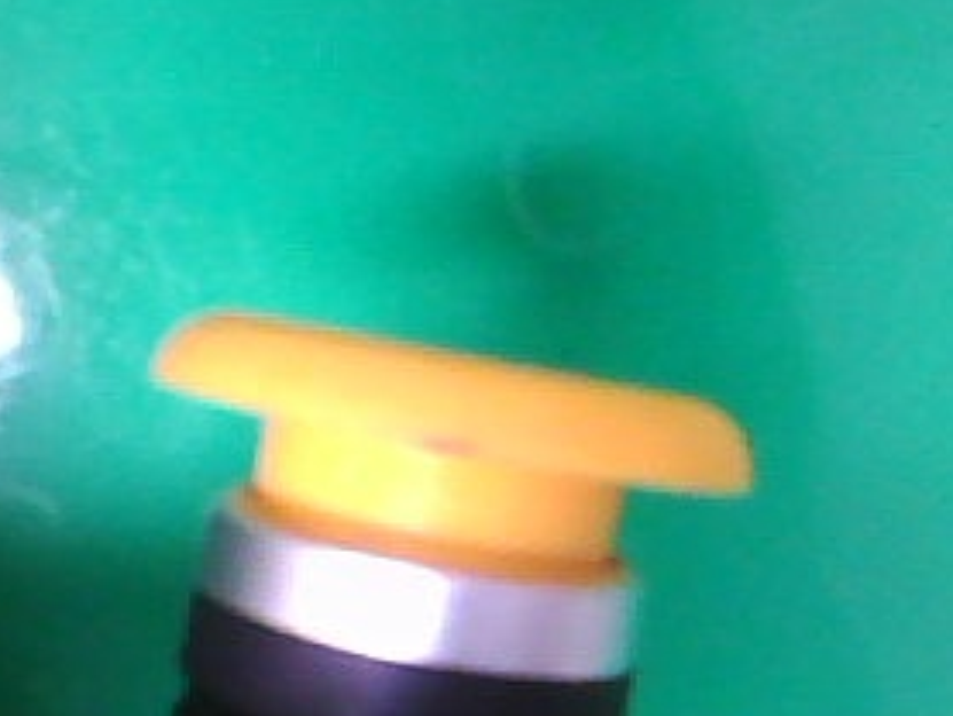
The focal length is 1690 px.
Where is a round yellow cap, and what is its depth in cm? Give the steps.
Pixel: (418, 449)
Endpoints: (428, 558), (466, 355)
Apparent size = √((466 − 428)² + (558 − 355)²) = 207 px
Real size ≈ 1.3 cm
Depth = focal length × real size / apparent size = 1690 × 1.3 / 207 = 10.6 cm
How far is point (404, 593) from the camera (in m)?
0.101
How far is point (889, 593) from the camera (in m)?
0.175
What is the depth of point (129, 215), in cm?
16.1
